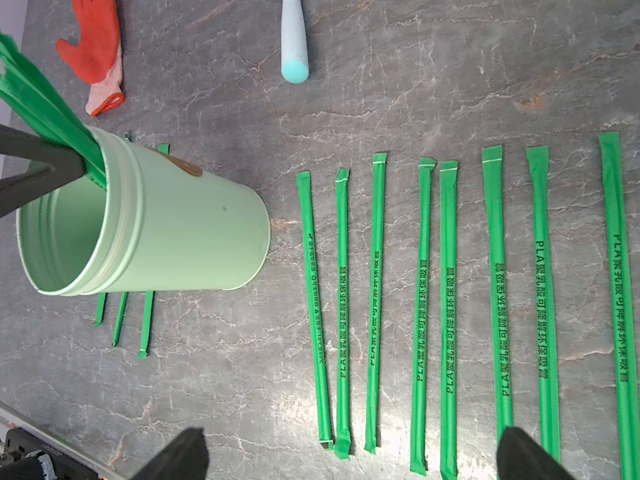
Would the storage container located at 185,225 remain out ahead of the end effector after it moves 3.7 inches forward? Yes or no? yes
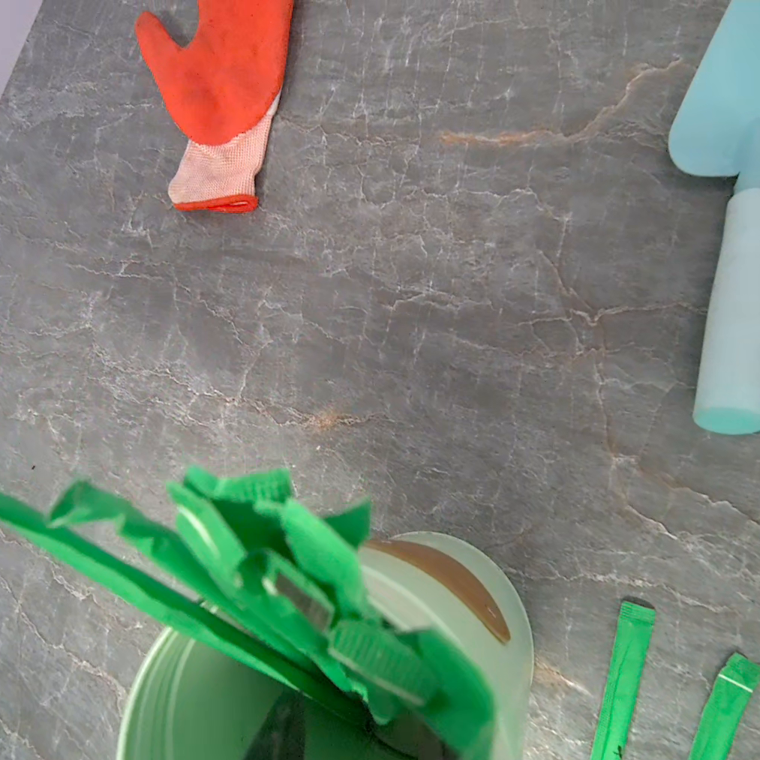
Would the loose straws located at 609,740 remain out ahead of the end effector after it moves 8.3 inches forward? Yes or no? no
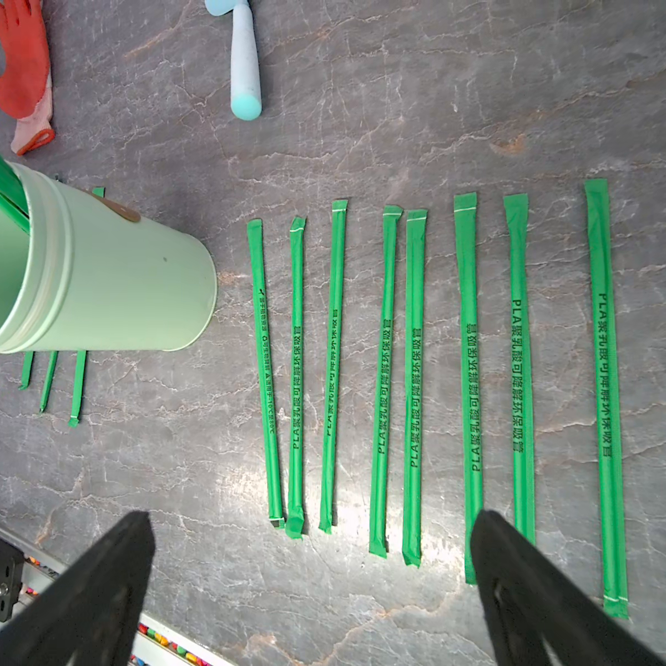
Would the storage container located at 119,287 remain out ahead of the end effector after it moves 4.3 inches forward? Yes or no? yes
